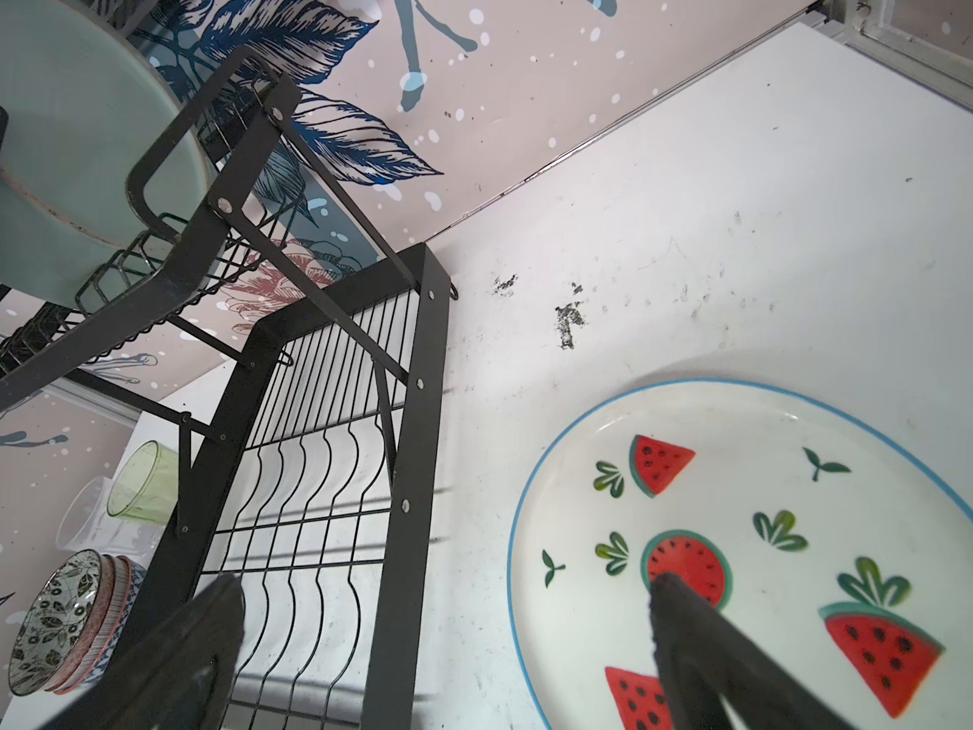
how much do we shift the wrist sideways to center the fingers on the cream painted plate at (807, 525)
Report lengths in centimeters.
To line the gripper up with the cream painted plate at (807, 525), it needs to move 17.5 centimetres right.
Compute the distance along the gripper's forward axis from the finger tips to the cream painted plate at (807, 525). Report lengths in centimeters.
In the gripper's forward direction, the gap from the tips to the cream painted plate at (807, 525) measures 7.8 centimetres.
